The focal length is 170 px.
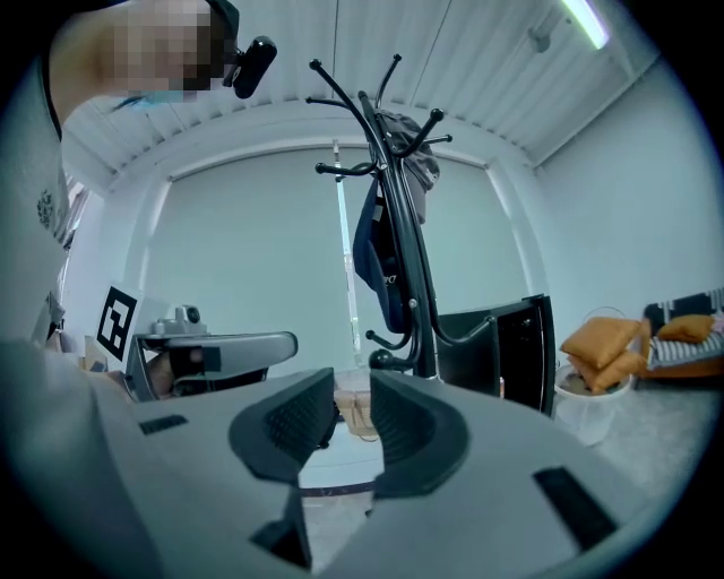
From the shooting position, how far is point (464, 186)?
139.3 centimetres

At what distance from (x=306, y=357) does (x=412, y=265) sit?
37.29 inches

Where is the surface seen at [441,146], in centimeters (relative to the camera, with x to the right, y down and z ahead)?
(85.8, -145.2, 132.6)

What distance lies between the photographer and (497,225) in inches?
53.23

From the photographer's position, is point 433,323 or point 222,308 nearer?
point 433,323

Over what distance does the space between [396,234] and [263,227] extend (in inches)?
44.86

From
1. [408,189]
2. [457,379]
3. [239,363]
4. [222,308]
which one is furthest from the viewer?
[222,308]

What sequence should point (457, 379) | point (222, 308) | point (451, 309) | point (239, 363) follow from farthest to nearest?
point (451, 309), point (222, 308), point (457, 379), point (239, 363)

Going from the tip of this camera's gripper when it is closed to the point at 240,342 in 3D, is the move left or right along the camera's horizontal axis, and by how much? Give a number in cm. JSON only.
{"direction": "left", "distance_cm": 8.4}

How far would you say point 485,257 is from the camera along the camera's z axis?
126.1 centimetres

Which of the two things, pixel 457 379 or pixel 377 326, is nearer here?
pixel 457 379

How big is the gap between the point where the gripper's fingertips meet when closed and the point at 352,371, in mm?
1016

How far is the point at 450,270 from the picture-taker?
1.193 meters

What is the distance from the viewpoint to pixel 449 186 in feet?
4.467

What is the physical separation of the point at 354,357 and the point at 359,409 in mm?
306

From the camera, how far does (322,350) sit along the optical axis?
991 mm

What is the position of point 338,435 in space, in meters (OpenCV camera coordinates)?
(-0.102, 0.809, 0.762)

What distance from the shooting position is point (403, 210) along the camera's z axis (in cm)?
24.8

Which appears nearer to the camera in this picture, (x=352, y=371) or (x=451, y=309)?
(x=352, y=371)

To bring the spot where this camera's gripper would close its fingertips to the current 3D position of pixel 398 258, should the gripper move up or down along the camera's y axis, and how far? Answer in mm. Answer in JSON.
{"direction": "up", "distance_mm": 97}

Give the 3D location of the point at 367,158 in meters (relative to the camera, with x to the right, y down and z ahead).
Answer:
(0.086, -1.153, 1.292)

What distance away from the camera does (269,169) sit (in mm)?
1154

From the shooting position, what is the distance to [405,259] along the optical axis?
235mm

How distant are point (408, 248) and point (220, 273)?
123.8 centimetres

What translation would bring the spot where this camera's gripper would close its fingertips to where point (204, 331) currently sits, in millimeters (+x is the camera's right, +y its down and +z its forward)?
(-156, -7, 35)

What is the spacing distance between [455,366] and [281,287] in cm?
104.6

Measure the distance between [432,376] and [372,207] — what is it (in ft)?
0.917
